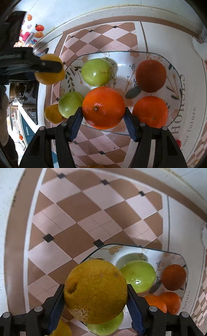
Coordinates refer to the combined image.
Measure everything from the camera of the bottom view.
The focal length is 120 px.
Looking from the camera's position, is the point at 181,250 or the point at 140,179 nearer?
the point at 140,179

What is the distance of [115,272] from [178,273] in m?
0.169

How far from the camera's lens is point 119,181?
0.203 meters

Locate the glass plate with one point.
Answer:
(133, 252)

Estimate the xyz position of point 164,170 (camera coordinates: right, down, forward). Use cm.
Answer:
(14.4, -18.7, 19.1)

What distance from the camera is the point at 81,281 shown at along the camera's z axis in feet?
0.275

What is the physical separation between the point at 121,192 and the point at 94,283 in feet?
0.631

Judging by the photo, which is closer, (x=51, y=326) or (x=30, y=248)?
(x=51, y=326)

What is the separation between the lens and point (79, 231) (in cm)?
18.7

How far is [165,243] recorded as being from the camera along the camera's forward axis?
241 mm

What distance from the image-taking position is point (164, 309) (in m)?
0.170

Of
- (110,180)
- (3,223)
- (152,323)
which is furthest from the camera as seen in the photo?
(110,180)

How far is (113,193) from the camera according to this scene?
20.1 centimetres

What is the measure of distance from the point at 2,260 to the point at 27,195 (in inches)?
4.89

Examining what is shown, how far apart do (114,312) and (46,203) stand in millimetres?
188

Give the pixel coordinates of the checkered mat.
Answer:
(74, 210)

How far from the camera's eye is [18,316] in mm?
58

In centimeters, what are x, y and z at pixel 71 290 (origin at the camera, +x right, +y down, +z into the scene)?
(-2.5, 3.1, 8.7)

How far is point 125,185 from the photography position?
207 millimetres
